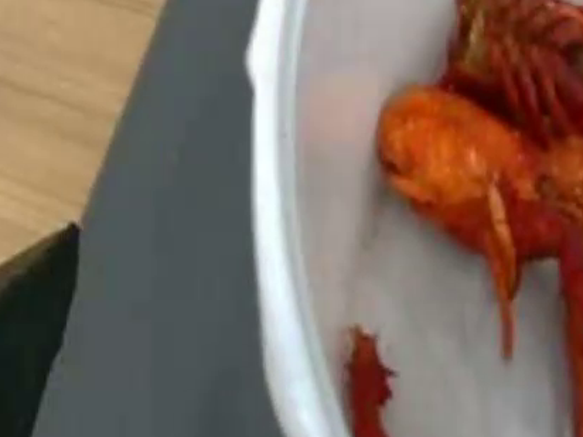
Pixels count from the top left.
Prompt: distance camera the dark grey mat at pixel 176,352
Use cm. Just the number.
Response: 20.3

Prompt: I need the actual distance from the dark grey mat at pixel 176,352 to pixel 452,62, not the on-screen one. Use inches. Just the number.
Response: 4.1

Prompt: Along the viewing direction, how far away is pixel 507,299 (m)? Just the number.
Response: 0.193

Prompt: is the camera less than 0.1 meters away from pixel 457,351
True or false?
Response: false

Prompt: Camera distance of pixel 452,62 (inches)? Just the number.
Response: 8.2

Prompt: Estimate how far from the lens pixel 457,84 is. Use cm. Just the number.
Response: 20.6

